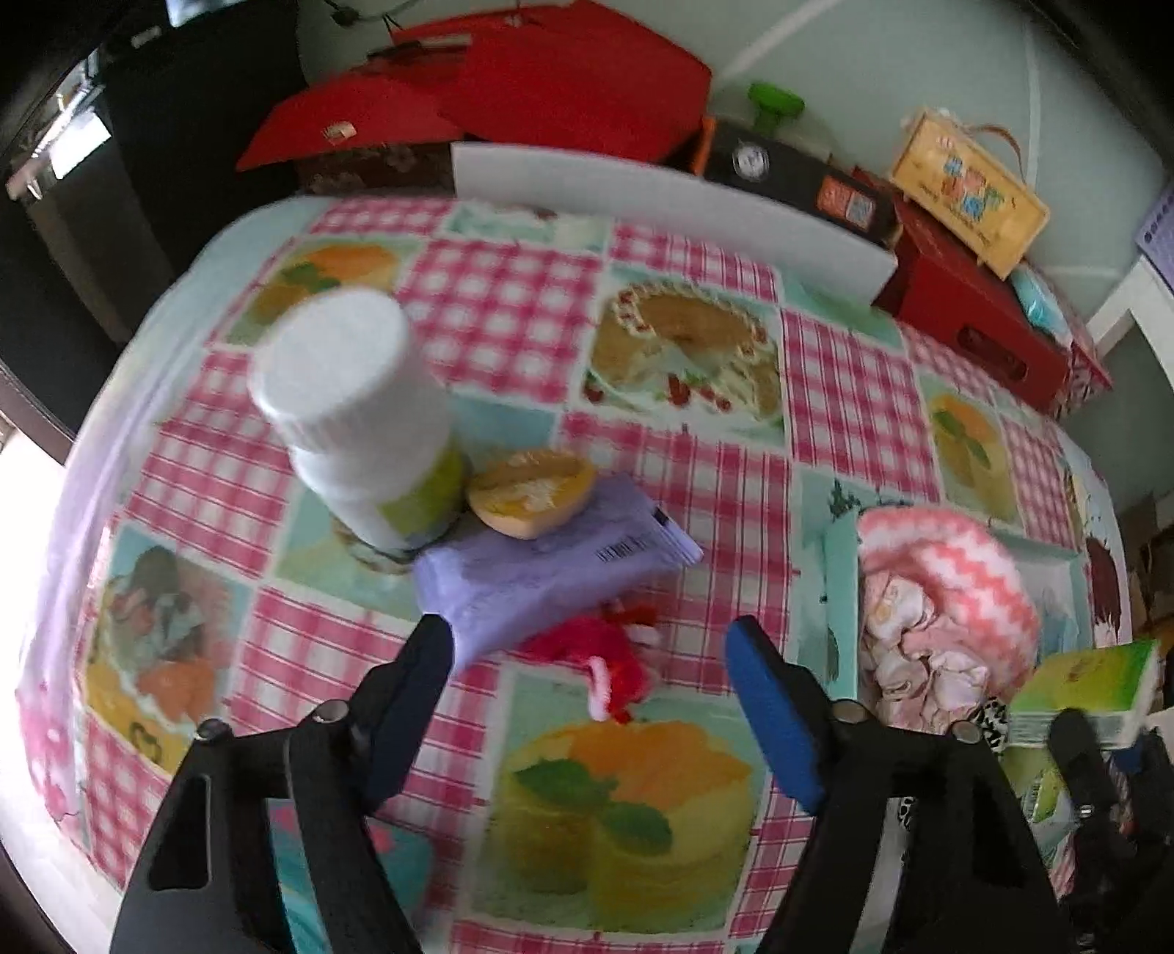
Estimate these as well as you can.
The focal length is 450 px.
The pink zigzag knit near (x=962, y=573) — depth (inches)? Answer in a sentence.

In this image, the depth of the pink zigzag knit near (x=962, y=573) is roughly 5.9 in.

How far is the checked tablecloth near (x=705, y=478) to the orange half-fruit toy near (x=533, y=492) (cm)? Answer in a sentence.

The Euclidean distance from the checked tablecloth near (x=705, y=478) to the orange half-fruit toy near (x=533, y=492) measures 9.1 cm.

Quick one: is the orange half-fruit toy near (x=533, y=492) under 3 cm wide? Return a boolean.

false

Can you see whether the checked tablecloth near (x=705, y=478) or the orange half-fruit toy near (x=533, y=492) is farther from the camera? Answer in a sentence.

Of the checked tablecloth near (x=705, y=478) and the orange half-fruit toy near (x=533, y=492), the one sitting further away is the checked tablecloth.

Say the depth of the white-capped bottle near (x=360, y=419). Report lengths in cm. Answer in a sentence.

The distance from the camera to the white-capped bottle near (x=360, y=419) is 10.6 cm.

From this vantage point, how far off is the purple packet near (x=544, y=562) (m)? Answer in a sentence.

The purple packet near (x=544, y=562) is at a depth of 0.162 m.

